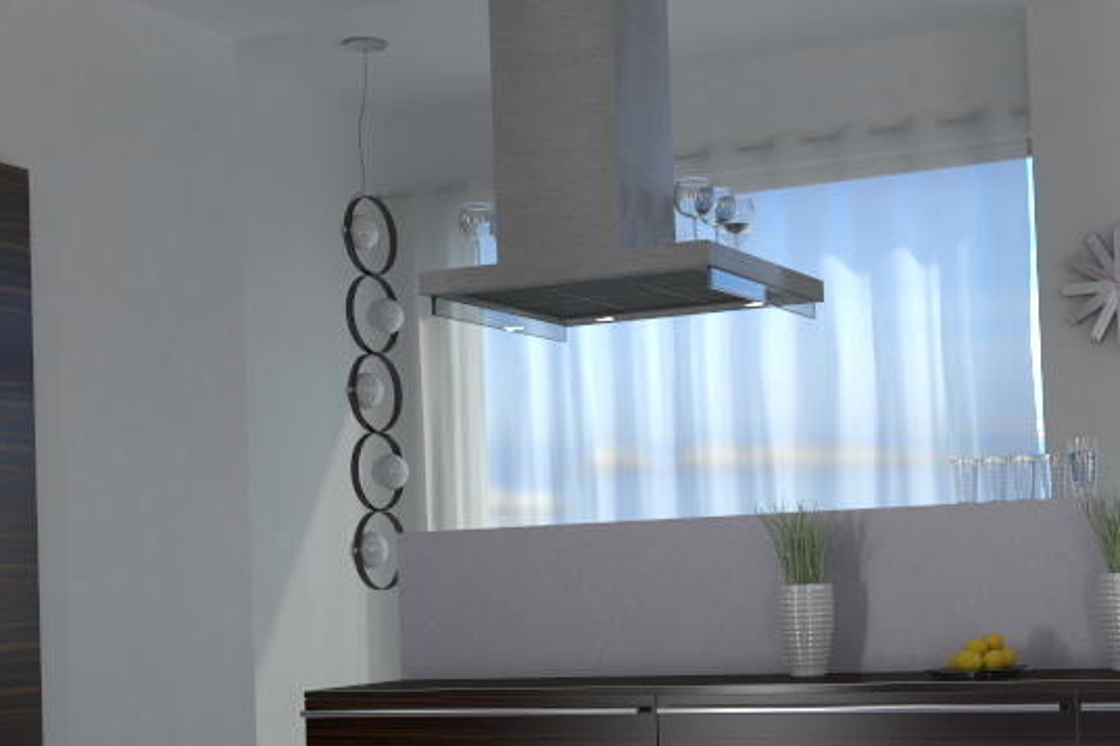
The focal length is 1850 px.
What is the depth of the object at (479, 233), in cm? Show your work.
Endpoints: (475, 201), (477, 266)
True size ≈ 20.3 cm
Apparent size = √((477 - 475)² + (266 - 201)²) = 65 px
Distance = focal length × true size / apparent size = 1850 × 20.3 / 65 = 577.8 cm
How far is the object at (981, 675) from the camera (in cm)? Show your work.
Endpoints: (925, 673), (1025, 675)
True size ≈ 25.5 cm
Apparent size = √((1025 - 925)² + (675 - 673)²) = 100 px
Distance = focal length × true size / apparent size = 1850 × 25.5 / 100 = 471.8 cm
